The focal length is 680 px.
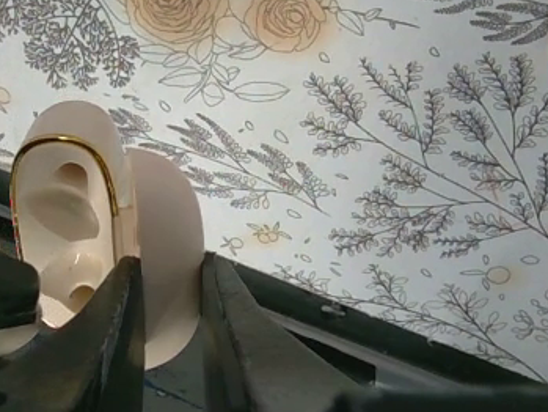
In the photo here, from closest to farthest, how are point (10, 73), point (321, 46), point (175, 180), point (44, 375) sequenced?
1. point (44, 375)
2. point (175, 180)
3. point (321, 46)
4. point (10, 73)

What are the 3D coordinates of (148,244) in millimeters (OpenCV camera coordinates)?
(-25, 8, 132)

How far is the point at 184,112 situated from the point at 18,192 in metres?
0.133

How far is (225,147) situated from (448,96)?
86 mm

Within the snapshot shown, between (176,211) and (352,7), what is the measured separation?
133 mm

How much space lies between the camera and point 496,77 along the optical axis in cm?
24.7

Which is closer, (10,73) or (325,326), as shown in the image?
(10,73)

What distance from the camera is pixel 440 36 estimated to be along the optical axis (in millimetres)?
241

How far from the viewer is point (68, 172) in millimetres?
142

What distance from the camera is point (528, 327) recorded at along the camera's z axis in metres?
0.309

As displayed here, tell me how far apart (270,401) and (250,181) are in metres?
0.216

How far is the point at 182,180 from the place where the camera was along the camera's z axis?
0.447 feet

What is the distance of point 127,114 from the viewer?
0.273 meters

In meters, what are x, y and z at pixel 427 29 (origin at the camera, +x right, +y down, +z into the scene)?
(0.051, -0.061, 0.240)

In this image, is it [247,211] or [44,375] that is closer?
[44,375]

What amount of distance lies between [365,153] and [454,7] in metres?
0.064

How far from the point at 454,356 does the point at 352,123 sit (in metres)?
0.130

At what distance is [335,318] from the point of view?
32.9 centimetres

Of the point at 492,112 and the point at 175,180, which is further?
the point at 492,112

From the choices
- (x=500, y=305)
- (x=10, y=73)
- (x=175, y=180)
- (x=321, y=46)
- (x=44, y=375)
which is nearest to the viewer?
(x=44, y=375)

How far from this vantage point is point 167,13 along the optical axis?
247 millimetres

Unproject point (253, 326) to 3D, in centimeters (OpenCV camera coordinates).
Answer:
(-0.3, 1.7, 9.9)

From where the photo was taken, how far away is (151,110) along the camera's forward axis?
27.1cm
